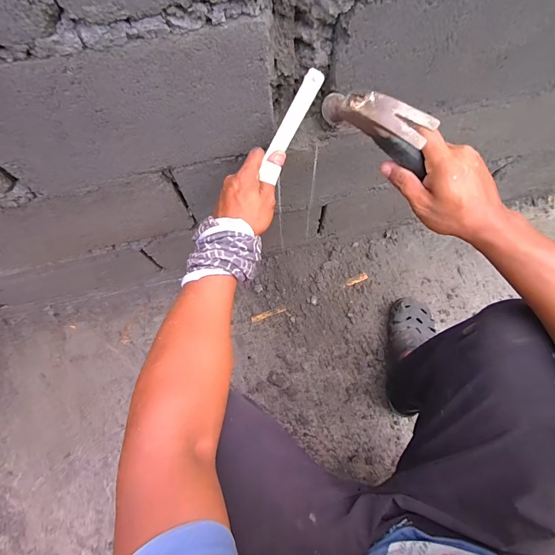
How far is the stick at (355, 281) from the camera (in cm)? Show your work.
Endpoints: (343, 286), (367, 275)
Real size ~ 7.3 cm
Size in the image = sqrt((367 - 343)**2 + (286 - 275)**2) = 26 px
Focal length ~ 330 px
Depth = focal length * real size / size in the image = 330 * 7.3 / 26 = 92.7 cm
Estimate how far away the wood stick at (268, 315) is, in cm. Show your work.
Endpoints: (251, 321), (285, 307)
Real size ~ 9.9 cm
Size in the image = sqrt((285 - 251)**2 + (321 - 307)**2) = 37 px
Depth = focal length * real size / size in the image = 330 * 9.9 / 37 = 88.3 cm
